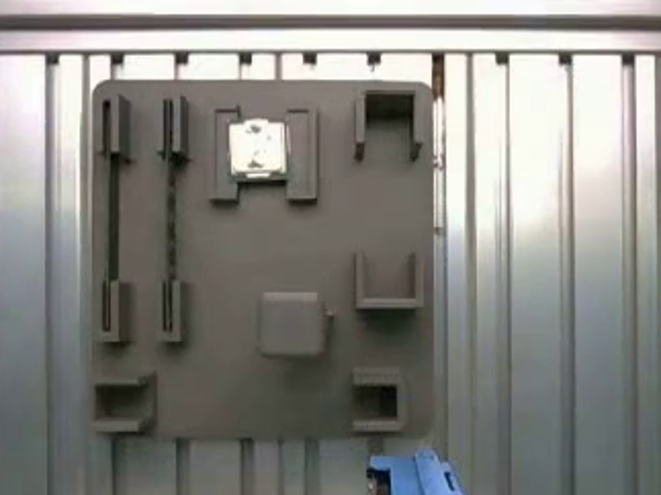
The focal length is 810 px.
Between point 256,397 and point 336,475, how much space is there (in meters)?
0.069

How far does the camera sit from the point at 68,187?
1.691ft

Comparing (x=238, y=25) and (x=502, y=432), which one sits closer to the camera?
(x=502, y=432)

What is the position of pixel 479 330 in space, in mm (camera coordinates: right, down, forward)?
(93, 52, 497)

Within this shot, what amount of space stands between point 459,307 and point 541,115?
0.430 feet

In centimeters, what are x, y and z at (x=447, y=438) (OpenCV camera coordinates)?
(7.2, 11.9, 49.1)

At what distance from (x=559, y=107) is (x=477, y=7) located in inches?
3.17

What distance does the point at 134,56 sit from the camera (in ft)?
1.706

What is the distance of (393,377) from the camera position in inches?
17.80

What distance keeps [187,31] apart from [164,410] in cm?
23.4

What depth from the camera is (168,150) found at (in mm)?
483

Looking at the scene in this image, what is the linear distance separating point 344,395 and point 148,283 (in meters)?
0.137

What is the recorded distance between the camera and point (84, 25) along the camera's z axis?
52.9 centimetres

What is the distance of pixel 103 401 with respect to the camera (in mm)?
465

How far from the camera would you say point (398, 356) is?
49.1cm

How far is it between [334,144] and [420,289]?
0.107m

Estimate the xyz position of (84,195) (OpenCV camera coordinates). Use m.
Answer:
(-0.151, -0.031, 0.514)

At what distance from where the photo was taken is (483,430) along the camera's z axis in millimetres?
491

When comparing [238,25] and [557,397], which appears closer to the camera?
[557,397]

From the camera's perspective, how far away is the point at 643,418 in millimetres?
487
